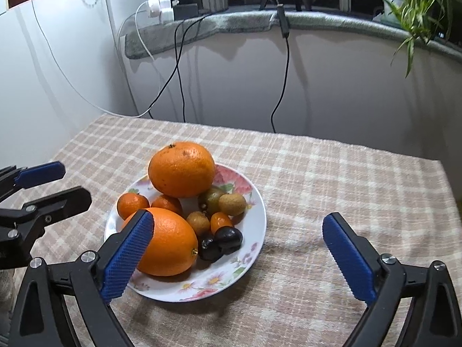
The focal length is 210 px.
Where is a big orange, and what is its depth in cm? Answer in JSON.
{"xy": [180, 171], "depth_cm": 20.0}
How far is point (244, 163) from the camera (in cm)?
31.4
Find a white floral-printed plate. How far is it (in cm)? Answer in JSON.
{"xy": [199, 283], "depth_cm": 15.9}
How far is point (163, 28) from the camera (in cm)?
44.1
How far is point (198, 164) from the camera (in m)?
0.21
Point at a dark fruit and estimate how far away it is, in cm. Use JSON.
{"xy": [228, 238], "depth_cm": 18.4}
